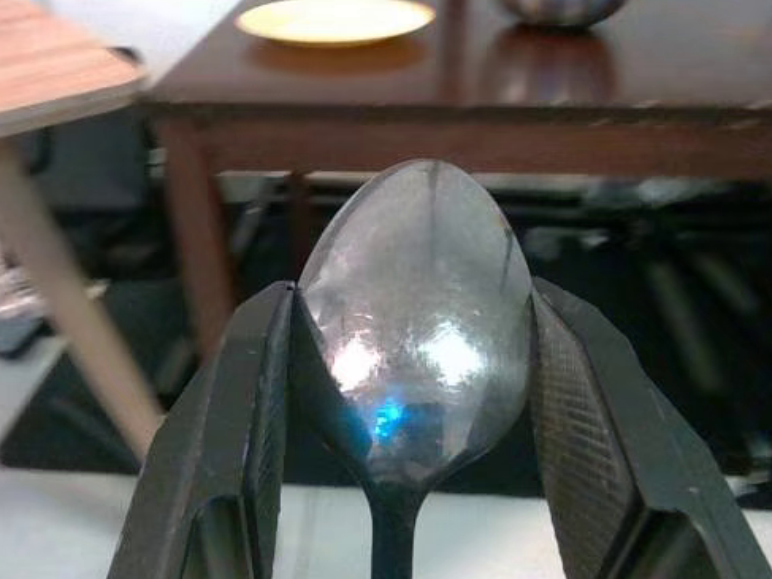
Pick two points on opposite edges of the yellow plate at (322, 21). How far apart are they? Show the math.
Real size ≈ 21.3 cm
Opposite edges: (236, 21), (430, 21)
Size in the image = 430 - 236 = 194 px
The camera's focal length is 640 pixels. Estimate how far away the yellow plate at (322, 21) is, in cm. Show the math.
Depth = focal length * real size / size in the image = 640 * 21.3 / 194 = 70.3 cm
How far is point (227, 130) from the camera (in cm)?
54.6
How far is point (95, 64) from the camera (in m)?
0.57
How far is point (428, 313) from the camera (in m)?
0.09
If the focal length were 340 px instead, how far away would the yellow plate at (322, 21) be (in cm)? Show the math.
Depth = focal length * real size / size in the image = 340 * 21.3 / 194 = 37.3 cm
